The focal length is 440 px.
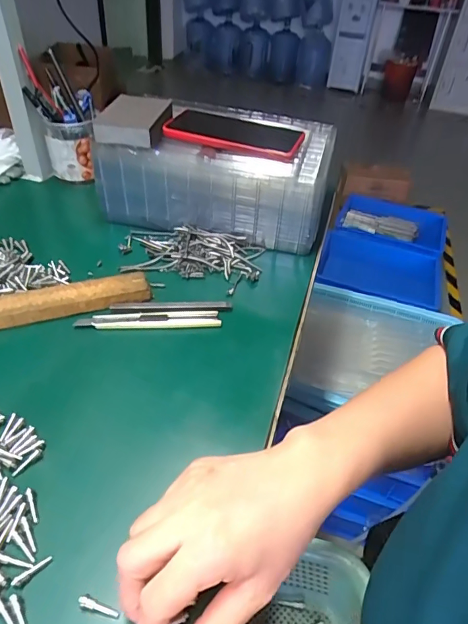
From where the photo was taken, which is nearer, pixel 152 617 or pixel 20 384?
pixel 152 617

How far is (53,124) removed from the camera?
579 millimetres

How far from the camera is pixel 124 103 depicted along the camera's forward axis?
0.501 m

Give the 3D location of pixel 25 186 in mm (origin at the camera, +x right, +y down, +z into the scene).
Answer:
(-304, -183, 642)

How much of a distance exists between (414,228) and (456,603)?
1703mm

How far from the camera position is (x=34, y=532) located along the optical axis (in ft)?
0.945

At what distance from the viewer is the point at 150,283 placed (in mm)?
481

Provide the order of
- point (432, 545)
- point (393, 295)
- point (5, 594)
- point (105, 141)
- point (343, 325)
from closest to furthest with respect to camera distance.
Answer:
1. point (432, 545)
2. point (5, 594)
3. point (105, 141)
4. point (343, 325)
5. point (393, 295)

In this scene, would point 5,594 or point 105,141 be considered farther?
point 105,141

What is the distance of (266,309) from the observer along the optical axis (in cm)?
50.6

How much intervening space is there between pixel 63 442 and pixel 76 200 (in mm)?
427

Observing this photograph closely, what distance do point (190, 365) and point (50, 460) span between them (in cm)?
13.9

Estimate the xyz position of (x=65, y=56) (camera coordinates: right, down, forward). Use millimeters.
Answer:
(-683, -1036, 1788)

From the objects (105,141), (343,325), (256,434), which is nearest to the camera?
(256,434)

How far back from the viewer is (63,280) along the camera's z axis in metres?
0.480

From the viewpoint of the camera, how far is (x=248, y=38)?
6.877 feet

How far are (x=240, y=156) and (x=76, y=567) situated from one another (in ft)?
1.374

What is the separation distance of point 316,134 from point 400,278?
921 millimetres

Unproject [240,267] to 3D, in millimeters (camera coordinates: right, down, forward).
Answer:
(7, -52, 514)

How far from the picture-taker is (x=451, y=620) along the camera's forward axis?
0.610 ft

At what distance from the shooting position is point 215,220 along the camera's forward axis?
0.537 m

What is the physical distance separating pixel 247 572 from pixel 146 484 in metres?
0.113

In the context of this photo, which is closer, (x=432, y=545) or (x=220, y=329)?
(x=432, y=545)
